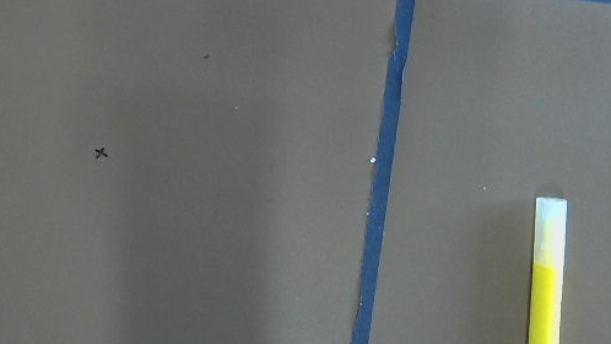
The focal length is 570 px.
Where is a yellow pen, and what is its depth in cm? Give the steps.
Pixel: (551, 210)
Edge pixels: (531, 303), (560, 305)
Size in the image = sqrt((560 - 531)^2 + (305 - 303)^2) = 29 px
True size ≈ 1.6 cm
Depth = focal length * true size / size in the image = 570 * 1.6 / 29 = 31.4 cm
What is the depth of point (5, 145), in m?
0.343
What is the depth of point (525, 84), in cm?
31.6
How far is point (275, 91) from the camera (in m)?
0.328
